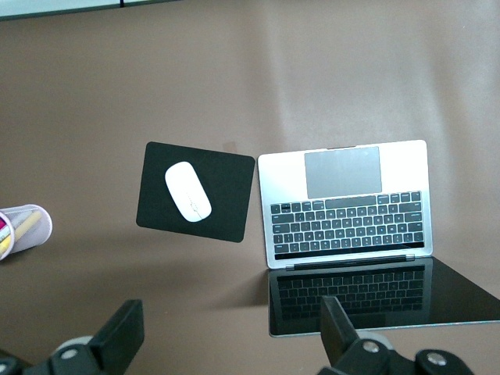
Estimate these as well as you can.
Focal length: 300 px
From the camera's view, which side of the laptop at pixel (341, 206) should I push, left or right, to slide it away from the white mouse?
Left.
Would a block dropped immediately to the image-right of the white mouse crowd the space between the white mouse and the laptop?
Yes.
